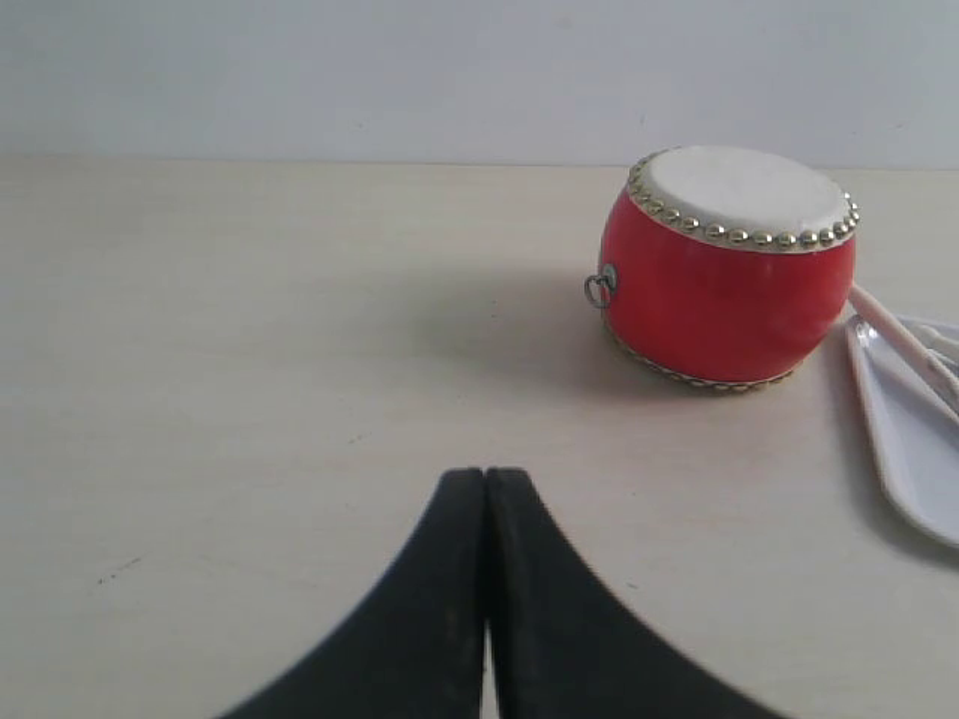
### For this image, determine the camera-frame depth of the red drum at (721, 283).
Looks like 0.377 meters.

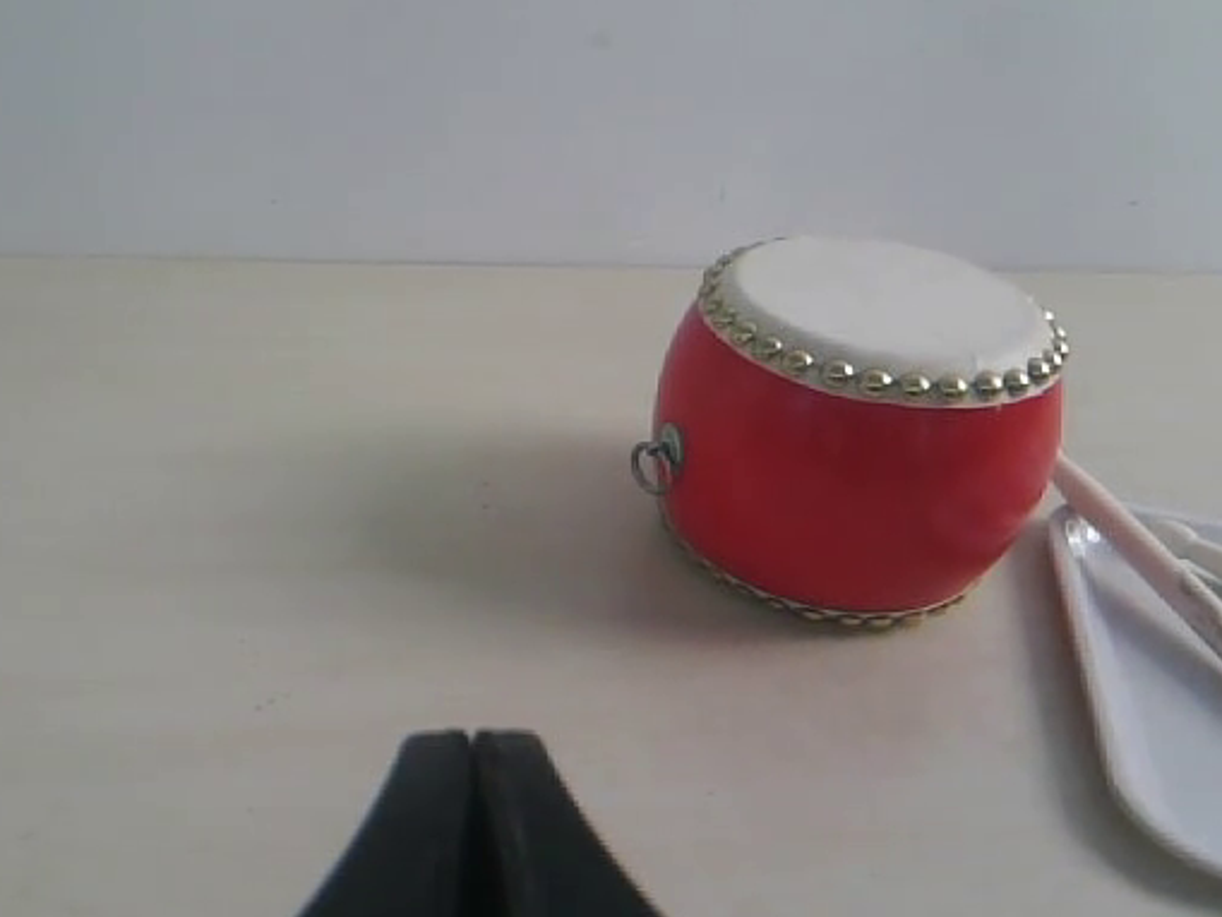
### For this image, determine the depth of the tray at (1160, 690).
Looks like 0.406 meters.

